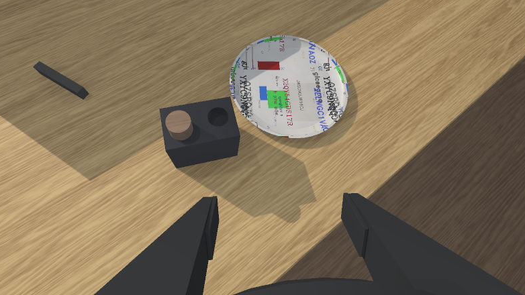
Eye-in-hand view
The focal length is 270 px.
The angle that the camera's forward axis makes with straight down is 21°.
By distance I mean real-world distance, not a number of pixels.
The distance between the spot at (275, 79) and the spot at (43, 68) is 28 centimetres.
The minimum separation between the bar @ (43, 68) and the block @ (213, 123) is 11 centimetres.
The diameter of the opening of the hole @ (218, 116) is 2 centimetres.
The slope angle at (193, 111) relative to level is 0°.
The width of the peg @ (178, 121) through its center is 2 centimetres.
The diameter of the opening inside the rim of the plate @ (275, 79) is 15 centimetres.
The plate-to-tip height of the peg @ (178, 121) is 2 centimetres.
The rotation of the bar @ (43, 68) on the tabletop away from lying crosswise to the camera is 29°.
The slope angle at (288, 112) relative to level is 0°.
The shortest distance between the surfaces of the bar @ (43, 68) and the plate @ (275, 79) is 17 centimetres.
